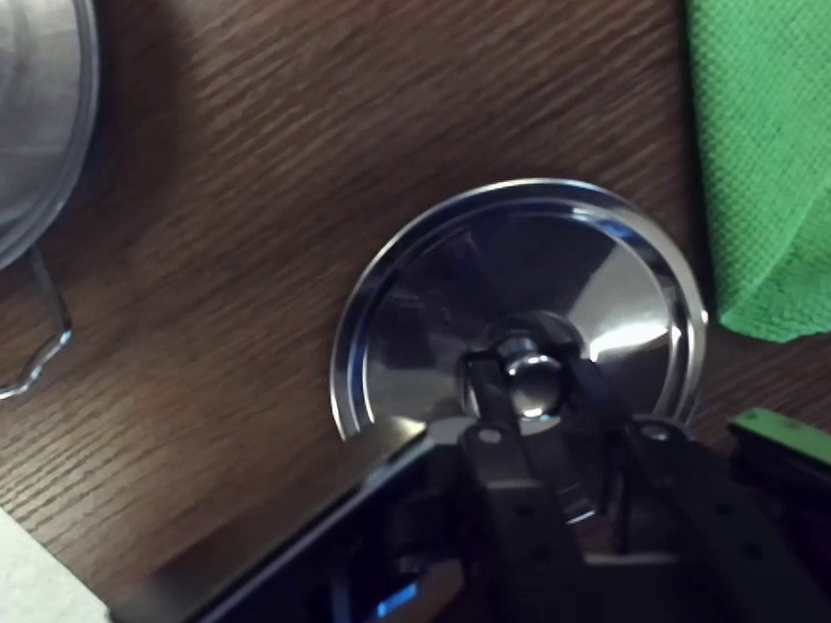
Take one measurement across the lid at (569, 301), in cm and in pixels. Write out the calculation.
Actual size ≈ 8.7 cm
Edges: (344, 312), (700, 296)
Size in pixels = √((700 − 344)² + (312 − 296)²) = 356 px
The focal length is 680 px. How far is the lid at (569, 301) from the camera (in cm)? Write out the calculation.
Distance from the camera = focal length × actual size ÷ size in pixels = 680 × 8.7 ÷ 356 = 16.6 cm
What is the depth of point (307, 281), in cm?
16.5
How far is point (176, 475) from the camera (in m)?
0.181
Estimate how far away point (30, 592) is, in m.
1.011
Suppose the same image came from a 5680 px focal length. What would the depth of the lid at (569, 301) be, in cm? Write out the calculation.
Distance from the camera = focal length × actual size ÷ size in pixels = 5680 × 8.7 ÷ 356 = 138.8 cm
